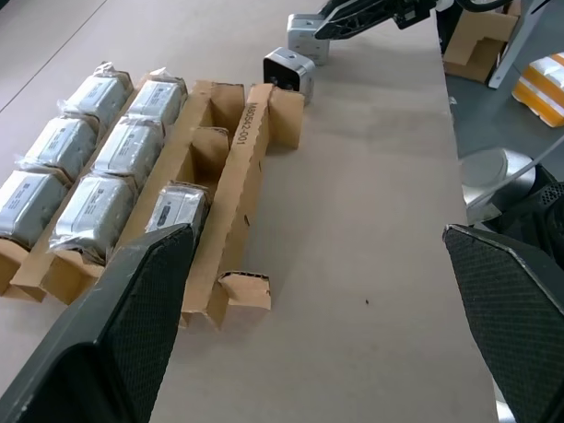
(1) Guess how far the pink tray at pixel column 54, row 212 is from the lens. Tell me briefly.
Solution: No pink tray in view, so I can't say.
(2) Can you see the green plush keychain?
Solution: No
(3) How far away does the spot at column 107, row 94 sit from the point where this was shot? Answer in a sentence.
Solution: The spot at column 107, row 94 lies at roughly 253 millimetres from the camera.
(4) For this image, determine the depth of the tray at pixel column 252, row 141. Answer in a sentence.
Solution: Relative to the camera, the tray at pixel column 252, row 141 sits at a depth of 236 millimetres.
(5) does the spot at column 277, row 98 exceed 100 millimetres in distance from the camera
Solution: Yes
